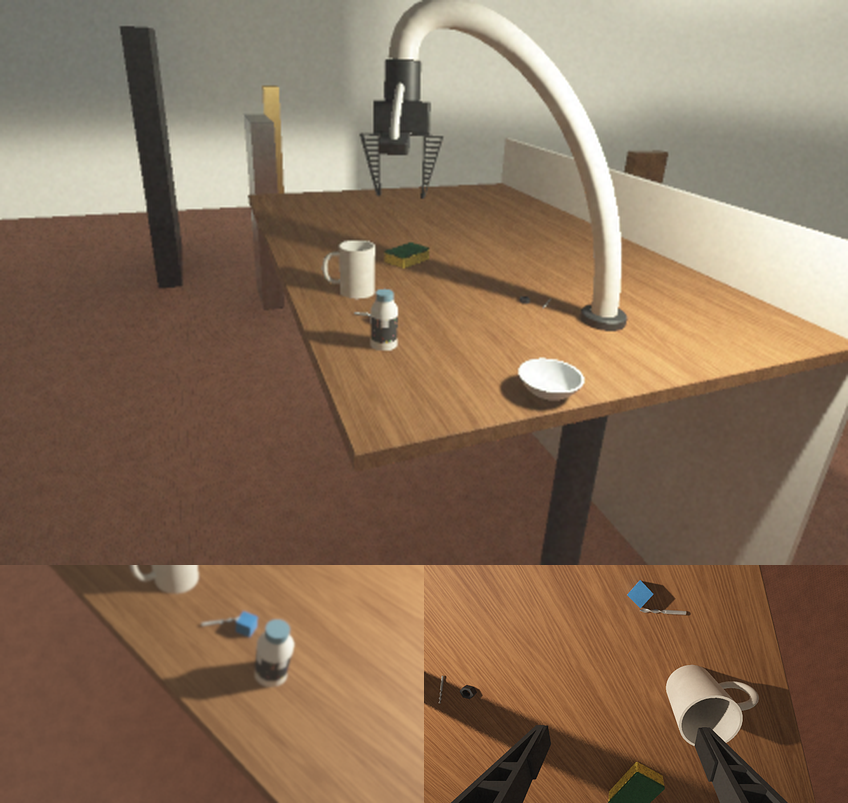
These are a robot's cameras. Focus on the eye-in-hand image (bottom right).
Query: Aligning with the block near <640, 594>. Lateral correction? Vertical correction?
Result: 2.0 centimeters right, 5.1 centimeters up
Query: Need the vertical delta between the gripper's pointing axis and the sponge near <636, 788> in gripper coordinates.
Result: 28.2 centimeters down
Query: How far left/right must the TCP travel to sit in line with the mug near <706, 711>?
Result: 12.6 centimeters right
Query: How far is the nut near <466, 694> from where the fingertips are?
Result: Approx. 36.5 centimeters
